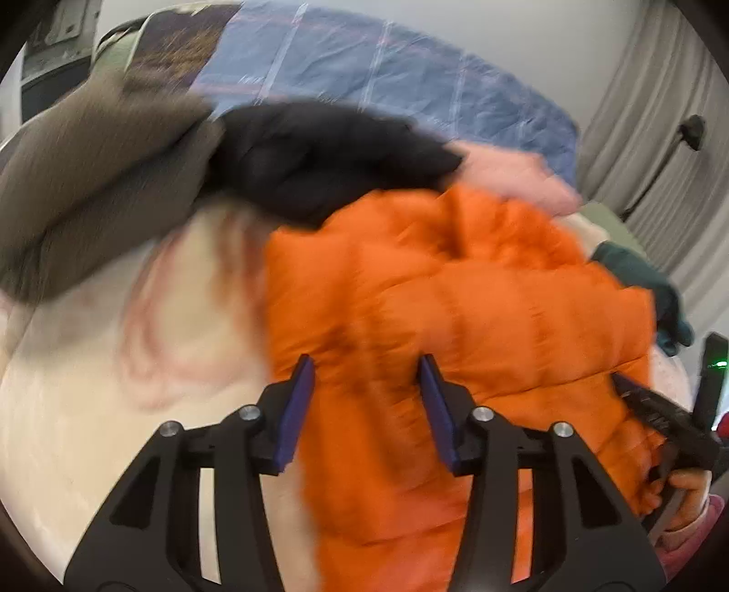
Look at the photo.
- distance from camera to the black garment at (327, 155)?
- Approx. 19.4 cm
- How far does pixel (362, 172) sit from the black garment at (327, 155)?
- Approx. 4.0 cm
- please estimate depth for pixel (466, 330)
- Approx. 12.5 cm
- depth from camera for pixel (362, 172)
- Approx. 22.4 cm
- What depth does the camera see pixel (394, 345) at?
- Approx. 11.4 cm
